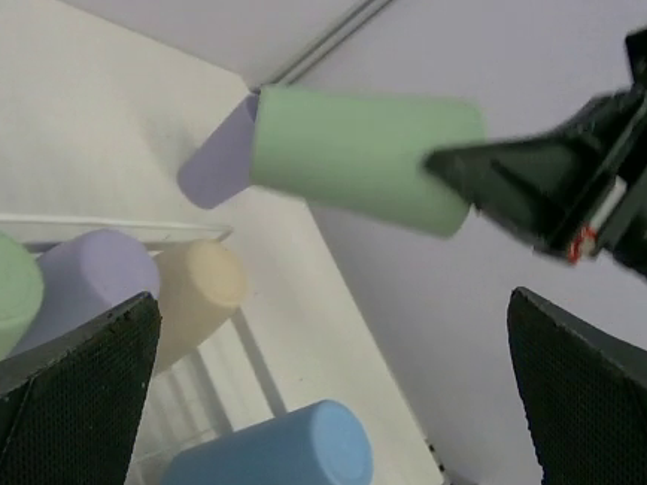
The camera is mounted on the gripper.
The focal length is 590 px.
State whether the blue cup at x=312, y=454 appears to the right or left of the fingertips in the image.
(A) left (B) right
(A)
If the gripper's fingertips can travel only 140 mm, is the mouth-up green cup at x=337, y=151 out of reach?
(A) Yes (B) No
(A)
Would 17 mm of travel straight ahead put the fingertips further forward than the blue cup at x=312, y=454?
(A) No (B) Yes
(A)
